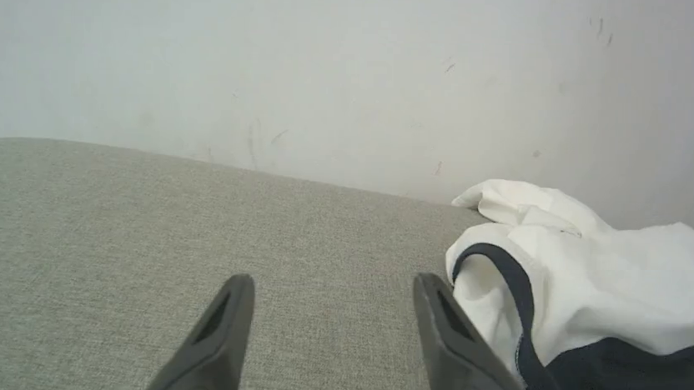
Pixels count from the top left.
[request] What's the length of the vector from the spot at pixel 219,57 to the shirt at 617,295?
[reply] 0.493 m
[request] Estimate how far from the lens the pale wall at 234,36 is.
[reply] 0.513 m
